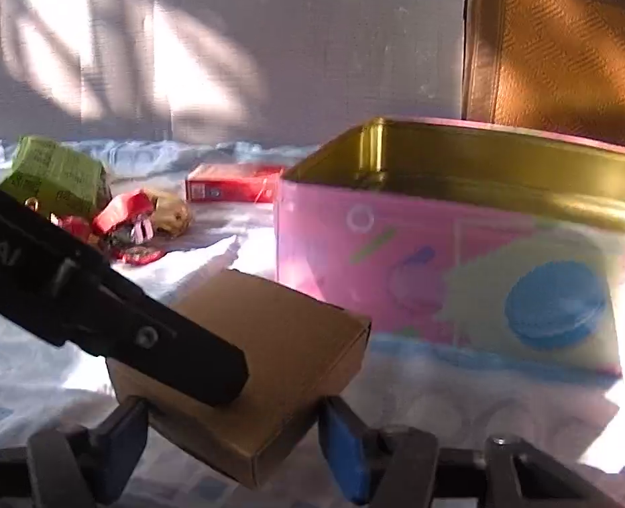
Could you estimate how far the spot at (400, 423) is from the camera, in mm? Roughly 186 millimetres.
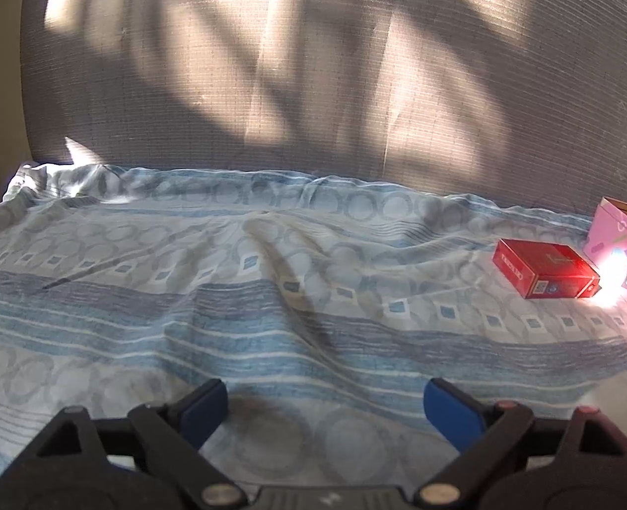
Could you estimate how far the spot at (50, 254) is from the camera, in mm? Roughly 246 millimetres.
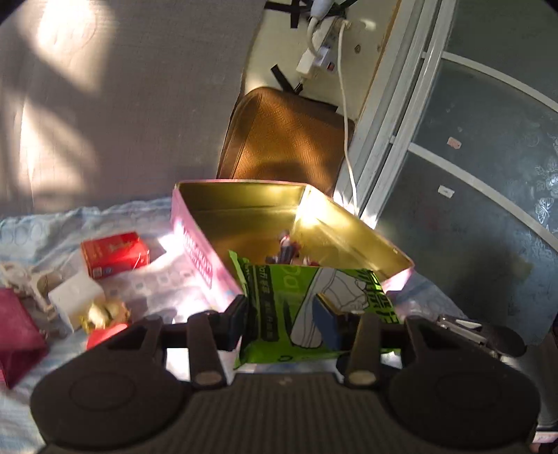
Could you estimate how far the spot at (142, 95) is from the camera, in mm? Roughly 301 millimetres.
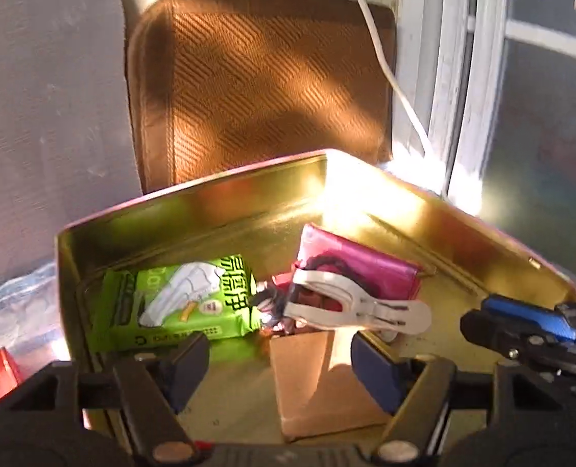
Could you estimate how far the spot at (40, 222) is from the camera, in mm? Roughly 300 millimetres.
